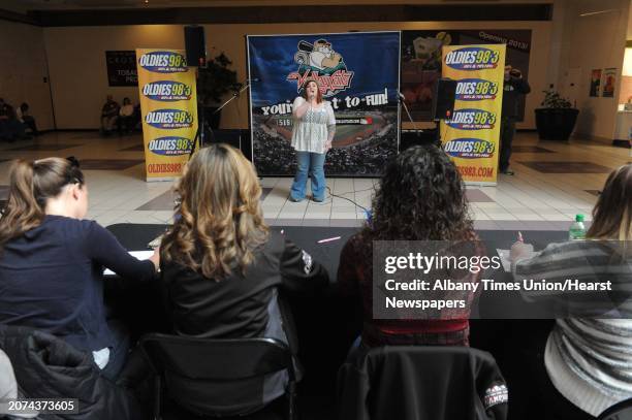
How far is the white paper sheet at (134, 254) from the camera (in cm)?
199.3
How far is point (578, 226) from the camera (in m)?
1.967
